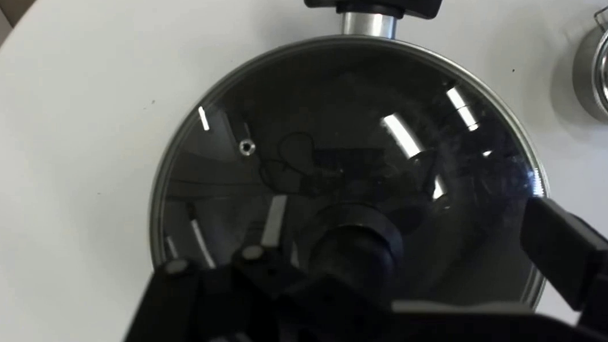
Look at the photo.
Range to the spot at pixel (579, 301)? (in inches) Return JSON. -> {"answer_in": 4.9}
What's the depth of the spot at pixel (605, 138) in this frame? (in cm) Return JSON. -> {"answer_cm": 35.3}
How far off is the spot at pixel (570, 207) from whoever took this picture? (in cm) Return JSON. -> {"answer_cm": 36.5}
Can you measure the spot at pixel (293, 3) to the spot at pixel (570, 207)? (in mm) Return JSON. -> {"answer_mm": 304}
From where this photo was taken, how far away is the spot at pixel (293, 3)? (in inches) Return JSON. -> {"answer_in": 14.2}
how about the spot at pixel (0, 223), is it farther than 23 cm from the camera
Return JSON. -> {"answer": true}
